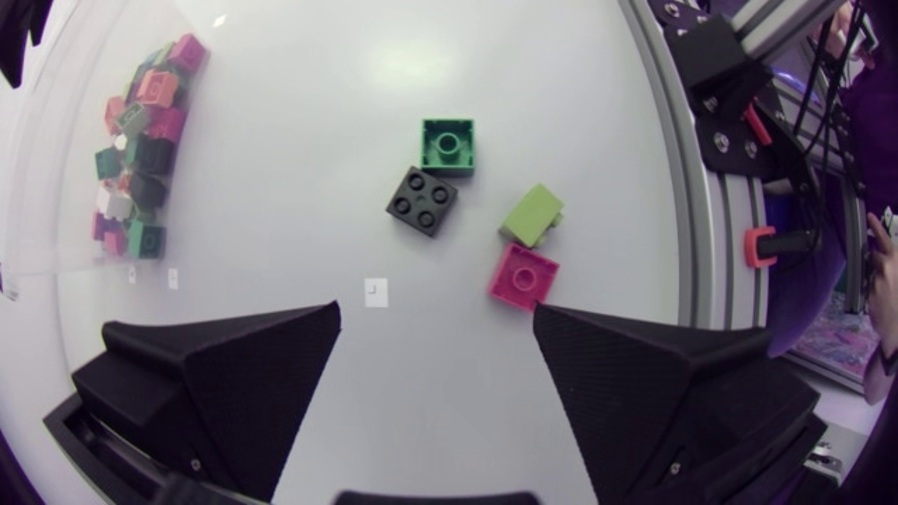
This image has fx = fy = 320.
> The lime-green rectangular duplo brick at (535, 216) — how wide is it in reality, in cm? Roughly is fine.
Roughly 2cm.
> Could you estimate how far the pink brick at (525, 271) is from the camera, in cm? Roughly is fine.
Its depth is about 18cm.
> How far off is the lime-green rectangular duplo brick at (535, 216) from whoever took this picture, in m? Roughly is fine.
Roughly 0.17m from the viewpoint.
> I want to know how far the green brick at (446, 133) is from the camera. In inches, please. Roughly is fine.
That's 7in.
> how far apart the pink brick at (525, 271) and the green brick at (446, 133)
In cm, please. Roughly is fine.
Around 9cm.
